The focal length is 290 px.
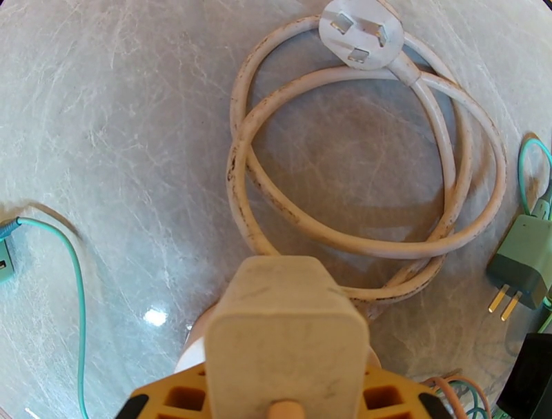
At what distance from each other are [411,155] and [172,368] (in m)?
0.170

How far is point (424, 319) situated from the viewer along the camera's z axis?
14.1 cm

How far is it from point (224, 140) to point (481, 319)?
0.612 feet

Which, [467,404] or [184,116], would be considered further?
[467,404]

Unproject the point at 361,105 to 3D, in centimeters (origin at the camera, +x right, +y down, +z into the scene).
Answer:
(3.9, -5.3, 12.3)

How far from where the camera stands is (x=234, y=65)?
11.8cm

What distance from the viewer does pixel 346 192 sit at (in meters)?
0.129

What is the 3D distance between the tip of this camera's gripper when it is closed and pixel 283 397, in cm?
4.2

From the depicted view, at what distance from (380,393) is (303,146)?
0.333ft

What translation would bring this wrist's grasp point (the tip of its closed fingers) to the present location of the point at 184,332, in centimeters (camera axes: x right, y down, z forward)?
(-5.1, 0.9, 4.6)

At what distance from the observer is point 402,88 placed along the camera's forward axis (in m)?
0.122

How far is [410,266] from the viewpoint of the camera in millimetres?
129

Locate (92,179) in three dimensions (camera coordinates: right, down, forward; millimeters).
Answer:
(-94, -21, 123)

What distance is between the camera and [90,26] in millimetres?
108

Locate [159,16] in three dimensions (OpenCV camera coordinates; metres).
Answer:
(-0.062, -0.107, 0.111)

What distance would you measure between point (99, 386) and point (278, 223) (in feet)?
0.545

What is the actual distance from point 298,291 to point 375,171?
8.6cm

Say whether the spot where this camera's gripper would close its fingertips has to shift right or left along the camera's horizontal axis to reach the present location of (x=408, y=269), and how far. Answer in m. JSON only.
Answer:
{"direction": "right", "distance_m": 0.061}

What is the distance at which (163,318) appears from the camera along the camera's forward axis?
135 mm

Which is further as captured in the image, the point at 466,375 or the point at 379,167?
the point at 466,375

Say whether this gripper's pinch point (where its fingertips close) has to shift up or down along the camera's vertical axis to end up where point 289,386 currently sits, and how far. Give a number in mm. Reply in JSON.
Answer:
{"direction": "up", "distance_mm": 16}

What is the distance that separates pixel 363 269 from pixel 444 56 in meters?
0.127

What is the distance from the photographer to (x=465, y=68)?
4.74 inches

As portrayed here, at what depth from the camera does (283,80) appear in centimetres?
12.0

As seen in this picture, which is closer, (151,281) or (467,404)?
(151,281)
